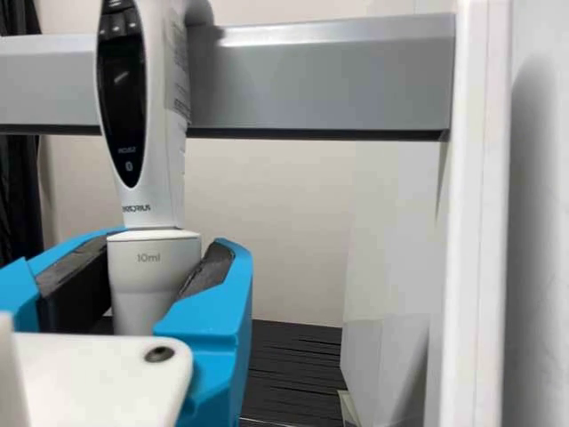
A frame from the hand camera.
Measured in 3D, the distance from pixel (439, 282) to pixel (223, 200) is 75.4 centimetres.
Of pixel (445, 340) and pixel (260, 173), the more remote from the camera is pixel (260, 173).
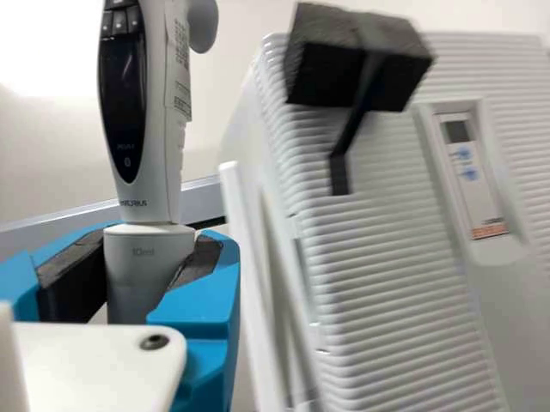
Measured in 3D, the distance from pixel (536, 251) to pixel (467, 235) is 6.7 centimetres.
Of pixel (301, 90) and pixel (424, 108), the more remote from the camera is pixel (424, 108).
